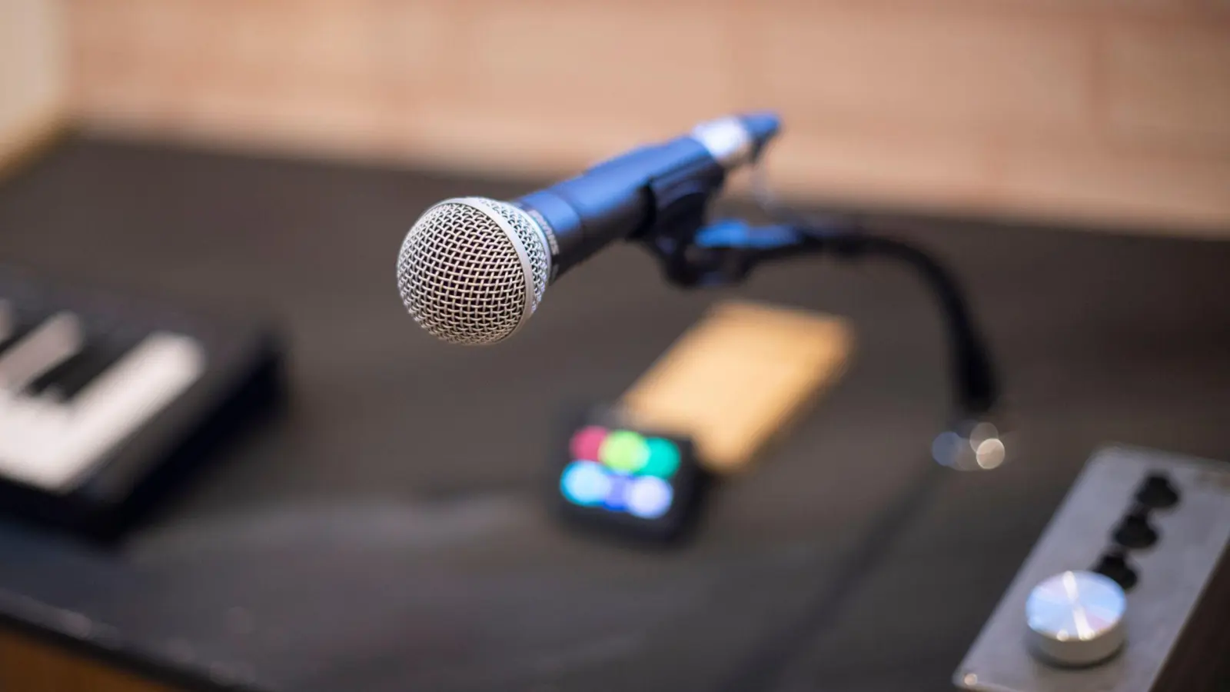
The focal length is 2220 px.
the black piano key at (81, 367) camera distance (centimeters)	94.7
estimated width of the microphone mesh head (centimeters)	4.5
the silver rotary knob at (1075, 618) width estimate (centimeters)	3.5
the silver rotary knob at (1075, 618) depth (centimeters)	74.0
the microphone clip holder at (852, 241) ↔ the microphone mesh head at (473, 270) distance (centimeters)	20.7
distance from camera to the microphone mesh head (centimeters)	63.4
